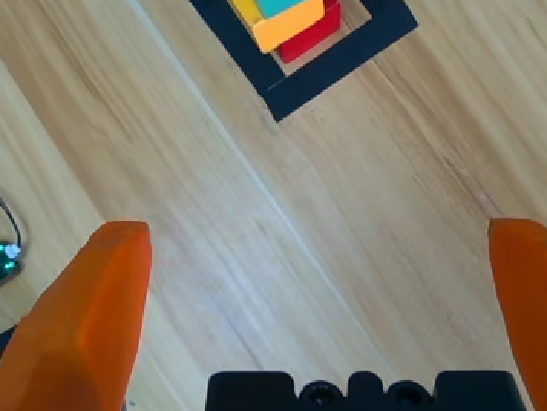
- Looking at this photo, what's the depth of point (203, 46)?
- 36.7 cm
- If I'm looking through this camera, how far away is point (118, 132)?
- 36.9 cm
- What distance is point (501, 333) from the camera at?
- 33.4 cm
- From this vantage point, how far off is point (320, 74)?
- 35.8 cm
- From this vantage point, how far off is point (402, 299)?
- 34.2 cm
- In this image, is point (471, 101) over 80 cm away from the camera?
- No
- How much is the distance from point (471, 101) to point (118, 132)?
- 21.1 cm
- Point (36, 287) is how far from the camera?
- 36.7 cm
